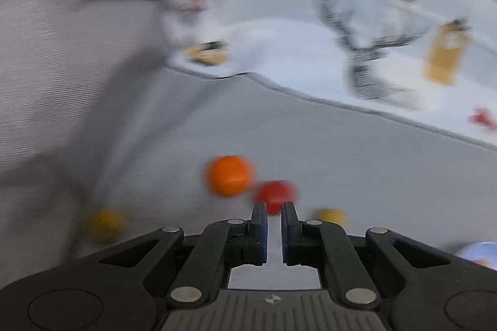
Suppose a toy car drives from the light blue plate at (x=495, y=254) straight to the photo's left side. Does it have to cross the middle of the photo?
yes
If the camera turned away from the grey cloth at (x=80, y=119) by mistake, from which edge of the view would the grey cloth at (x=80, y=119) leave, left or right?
left
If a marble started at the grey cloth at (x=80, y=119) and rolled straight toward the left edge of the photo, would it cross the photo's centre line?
no
